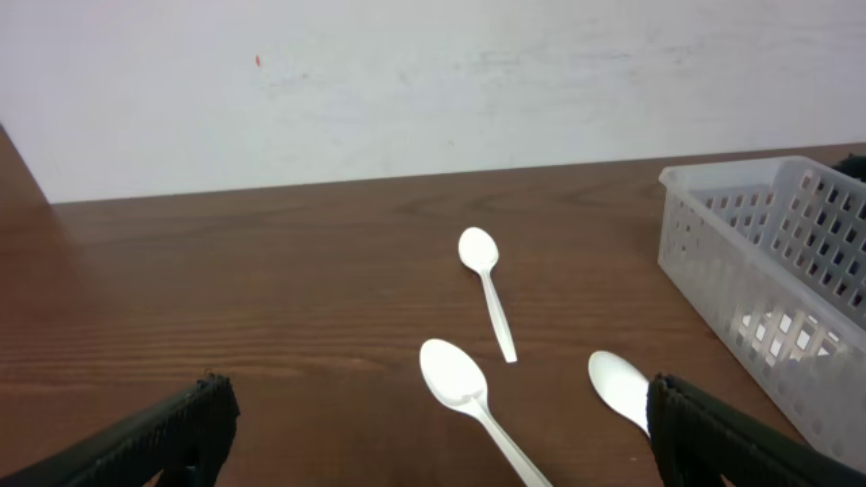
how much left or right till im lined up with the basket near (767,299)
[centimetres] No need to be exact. The lateral move that lines the hand up with the basket near (767,299) is 20 centimetres to the right.
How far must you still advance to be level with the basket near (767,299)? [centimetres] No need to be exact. Only counting the approach direction, the basket near (767,299) is forward of the fingertip plane by 15 centimetres.
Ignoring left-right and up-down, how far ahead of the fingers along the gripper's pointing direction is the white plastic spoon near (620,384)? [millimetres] For the fingertips to be even with the white plastic spoon near (620,384), the arm must advance 147 millimetres.
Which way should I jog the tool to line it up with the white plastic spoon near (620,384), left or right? Relative to the gripper, the white plastic spoon near (620,384) is on the right.
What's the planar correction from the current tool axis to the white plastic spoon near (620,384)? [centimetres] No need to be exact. To line the gripper up with the white plastic spoon near (620,384) in its own frame, it should move 12 centimetres to the right and 14 centimetres down.
